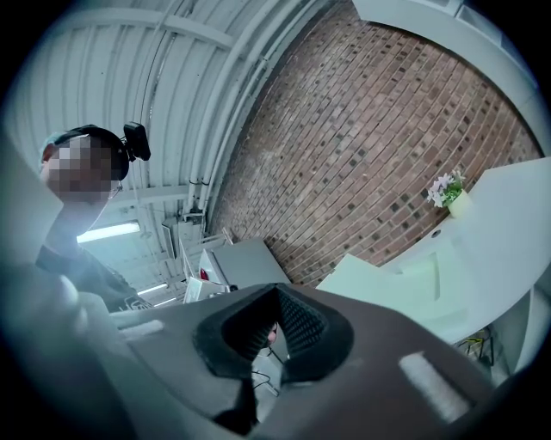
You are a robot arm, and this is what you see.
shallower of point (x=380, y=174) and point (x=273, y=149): point (x=380, y=174)
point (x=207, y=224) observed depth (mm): 2335
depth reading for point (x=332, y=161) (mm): 749
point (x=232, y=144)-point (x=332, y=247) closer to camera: point (x=332, y=247)
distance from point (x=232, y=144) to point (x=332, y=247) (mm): 1536
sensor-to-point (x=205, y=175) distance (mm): 1436
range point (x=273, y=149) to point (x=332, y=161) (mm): 534
